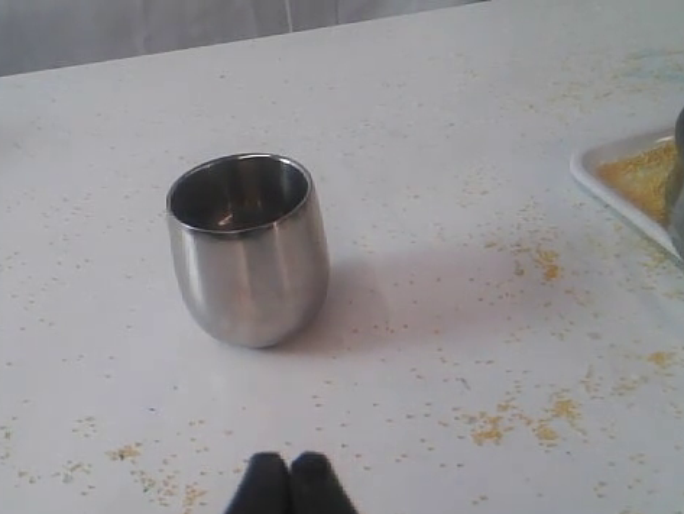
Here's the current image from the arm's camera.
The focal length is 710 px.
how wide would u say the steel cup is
2.8 inches.
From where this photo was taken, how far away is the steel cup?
12.3 inches.
